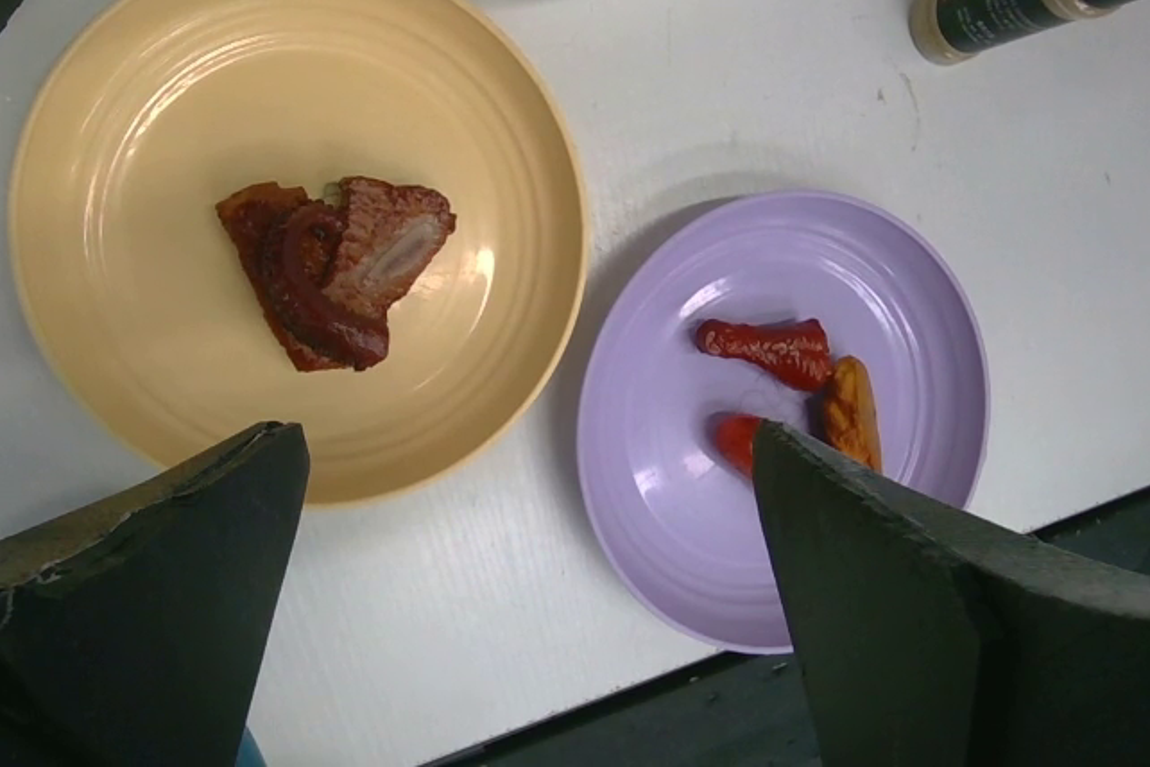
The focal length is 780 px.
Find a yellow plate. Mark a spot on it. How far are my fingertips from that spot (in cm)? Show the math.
Where the fingertips would meet: pixel (526, 442), depth ≈ 14.9 cm
Yellow plate: pixel (292, 67), depth ≈ 28.8 cm
Forward = object depth - fingertip depth = 28.8 - 14.9 = 13.9 cm
Right of the fingertips ≈ -8.8 cm
Down from the fingertips ≈ -12.2 cm
Straight-line distance = √(forward² + right² + down²) = √(13.9² + (-8.8)² + (-12.2)²) = 20.5 cm
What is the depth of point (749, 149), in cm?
34.4
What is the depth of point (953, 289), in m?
0.343
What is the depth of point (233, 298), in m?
0.290
